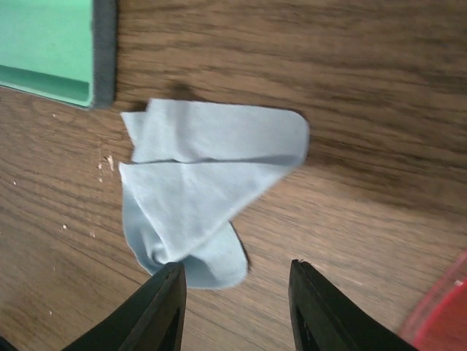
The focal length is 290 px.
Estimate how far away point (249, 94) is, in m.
0.133
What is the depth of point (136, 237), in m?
0.169
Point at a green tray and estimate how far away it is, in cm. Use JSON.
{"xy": [59, 43], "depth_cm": 18.0}
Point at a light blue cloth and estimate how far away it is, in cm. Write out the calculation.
Location: (206, 157)
Edge pixels: (203, 288), (217, 104)
Span in the image = sqrt((217 - 203)**2 + (288 - 104)**2) = 185 px
Physical span ~ 10.1 cm
Depth = focal length * physical span / span in the image = 290 * 10.1 / 185 = 15.8 cm
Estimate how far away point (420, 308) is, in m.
0.120
